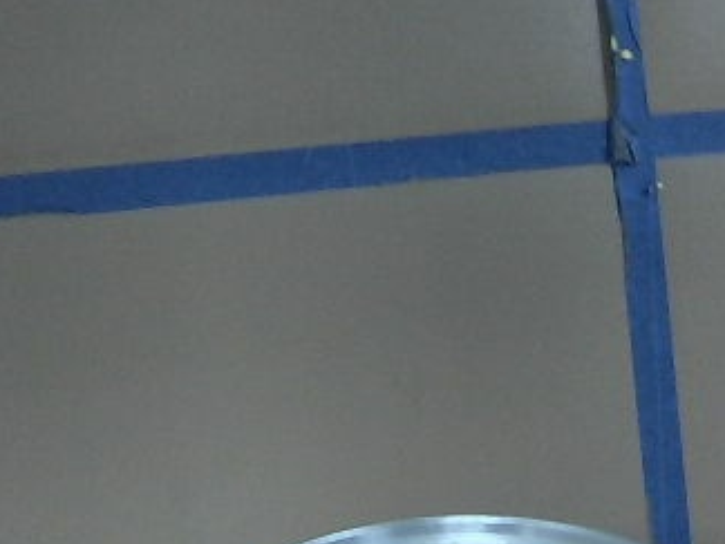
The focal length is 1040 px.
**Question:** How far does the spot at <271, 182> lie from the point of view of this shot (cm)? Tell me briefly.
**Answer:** Approximately 23.7 centimetres.

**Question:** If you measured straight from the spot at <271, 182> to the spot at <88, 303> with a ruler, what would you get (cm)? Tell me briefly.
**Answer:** ~4.9 centimetres

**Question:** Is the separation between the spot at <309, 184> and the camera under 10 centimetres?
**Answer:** No

